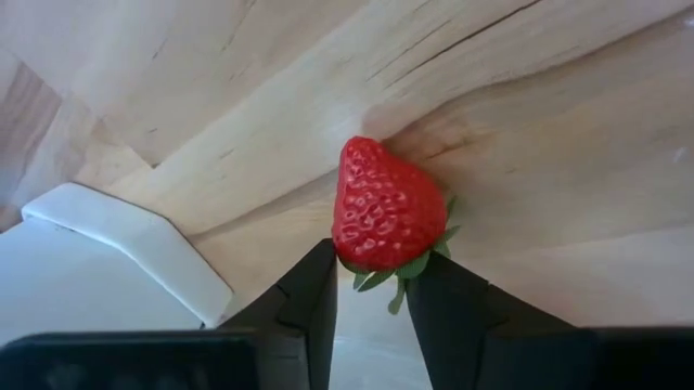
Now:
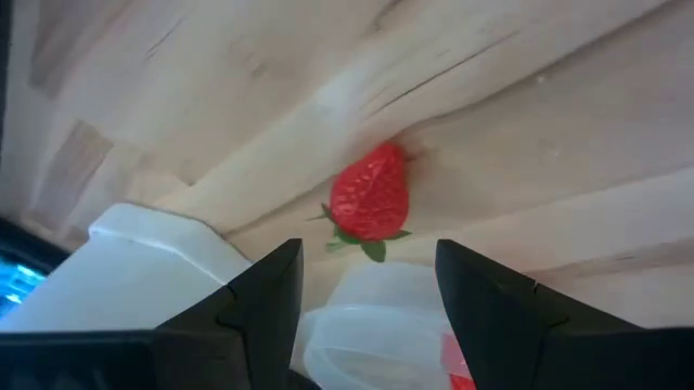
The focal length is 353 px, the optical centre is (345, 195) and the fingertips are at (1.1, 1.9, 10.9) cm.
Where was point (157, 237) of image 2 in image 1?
[105, 231]
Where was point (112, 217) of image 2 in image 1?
[53, 199]
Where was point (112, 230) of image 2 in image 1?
[50, 215]
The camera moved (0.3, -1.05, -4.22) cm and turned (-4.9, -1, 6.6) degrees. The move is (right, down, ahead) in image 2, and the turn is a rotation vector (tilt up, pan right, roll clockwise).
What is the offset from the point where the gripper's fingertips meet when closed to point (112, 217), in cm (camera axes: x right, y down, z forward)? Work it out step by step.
Same point in image 1: (53, 199)
Lens distortion: small
Without the rotation = (53, 199) rotated by (4.9, 1, -6.6) degrees = (64, 202)
Shift in x = 64 - 112 = -48 px
Pixels from centre = 64 - 345 = -281 px
Depth = (focal length * move right - pixels from centre * move ahead) / shift = (353 * 0.3 - (-281) * (-4.22)) / (-48) = (105.9 - 1185.82) / (-48) = -1079.92 / (-48) = 22.5 cm
Right of the camera ≈ -15.1 cm
Down from the camera ≈ 1.4 cm
Offset = (right, down, depth) - fingertips = (-15.1, 1.4, 22.5) - (1.1, 1.9, 10.9) = (-16.2, -0.5, 11.6) cm
Between the fingers? no
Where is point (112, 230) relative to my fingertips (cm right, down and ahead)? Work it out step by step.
Same point in image 1: (50, 215)
Lens distortion: small
Without the rotation = (50, 215) rotated by (4.9, 1, -6.6) degrees = (64, 218)
Shift in x = 64 - 112 = -48 px
Pixels from centre = 64 - 345 = -281 px
Depth = (focal length * move right - pixels from centre * move ahead) / shift = (353 * 0.3 - (-281) * (-4.22)) / (-48) = (105.9 - 1185.82) / (-48) = -1079.92 / (-48) = 22.5 cm
Right of the camera ≈ -15.1 cm
Down from the camera ≈ 2.2 cm
Offset = (right, down, depth) - fingertips = (-15.1, 2.2, 22.5) - (1.1, 1.9, 10.9) = (-16.2, 0.3, 11.6) cm
Between the fingers? no
